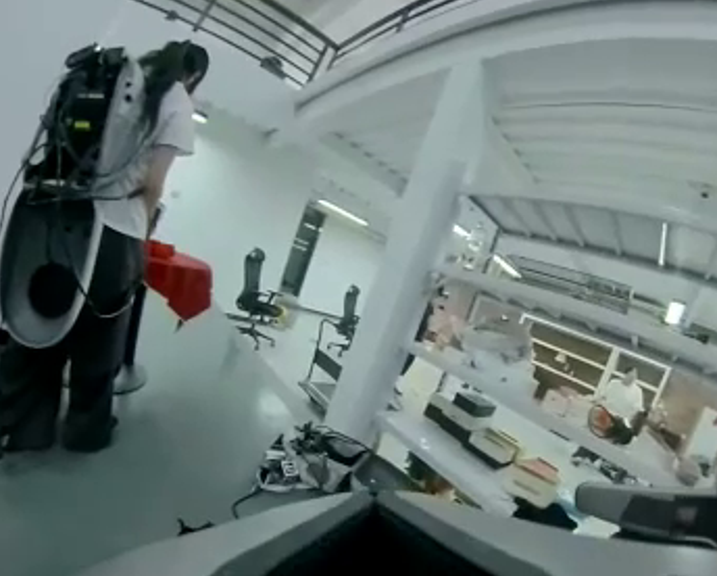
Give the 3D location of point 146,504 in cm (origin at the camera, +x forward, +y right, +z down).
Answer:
(80.4, -73.6, 70.7)

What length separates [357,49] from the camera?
10.902 ft

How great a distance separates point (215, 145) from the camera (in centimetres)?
422.3

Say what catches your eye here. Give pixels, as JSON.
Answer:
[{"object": "person", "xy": [115, 295]}]

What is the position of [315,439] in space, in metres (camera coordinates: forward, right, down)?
(1.404, -0.212, 0.728)

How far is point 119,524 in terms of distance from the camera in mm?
675

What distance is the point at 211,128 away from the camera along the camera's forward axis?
4.14m

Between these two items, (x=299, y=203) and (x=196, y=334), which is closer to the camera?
(x=196, y=334)

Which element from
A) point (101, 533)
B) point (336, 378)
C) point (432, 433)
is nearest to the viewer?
point (101, 533)

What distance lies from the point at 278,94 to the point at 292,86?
0.20m

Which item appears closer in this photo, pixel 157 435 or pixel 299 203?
pixel 157 435

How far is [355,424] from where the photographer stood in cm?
157.0

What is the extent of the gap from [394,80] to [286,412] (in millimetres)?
2409

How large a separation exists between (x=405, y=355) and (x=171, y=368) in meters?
1.53

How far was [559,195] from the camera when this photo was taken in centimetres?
114.9

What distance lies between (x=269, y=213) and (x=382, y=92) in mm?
3049

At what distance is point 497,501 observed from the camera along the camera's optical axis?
992mm

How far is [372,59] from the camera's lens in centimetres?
230.1
